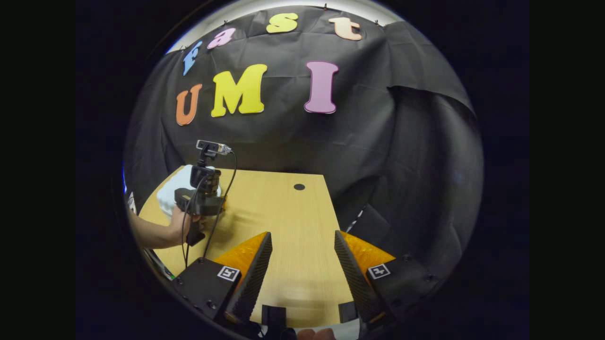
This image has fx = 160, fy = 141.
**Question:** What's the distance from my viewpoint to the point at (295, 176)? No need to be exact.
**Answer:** approx. 0.89 m

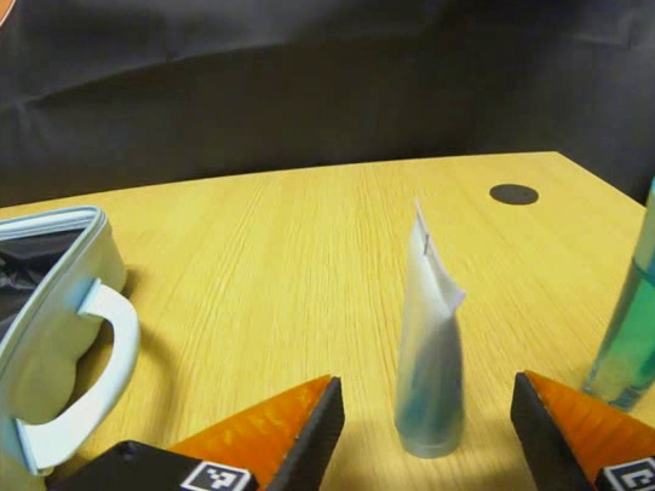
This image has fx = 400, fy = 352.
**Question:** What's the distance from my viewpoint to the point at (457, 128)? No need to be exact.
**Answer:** approx. 0.45 m

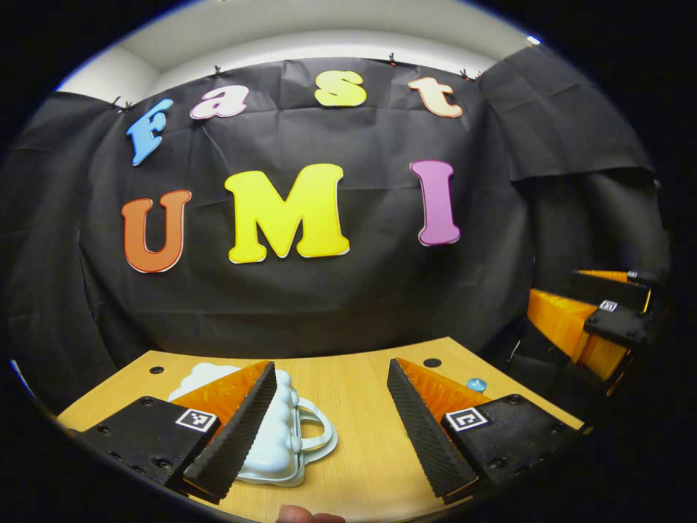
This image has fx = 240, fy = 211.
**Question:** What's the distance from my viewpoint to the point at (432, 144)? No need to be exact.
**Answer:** approx. 0.63 m

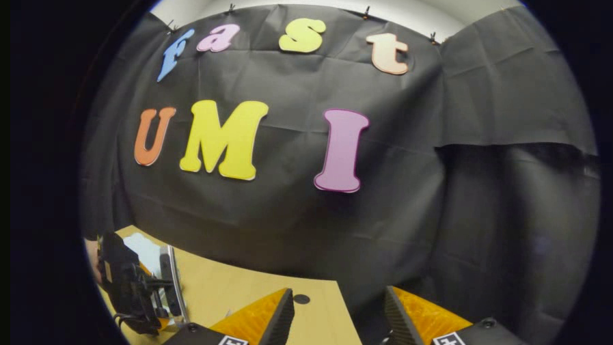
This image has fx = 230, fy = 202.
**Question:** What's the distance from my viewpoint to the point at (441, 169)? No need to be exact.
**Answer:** approx. 0.84 m

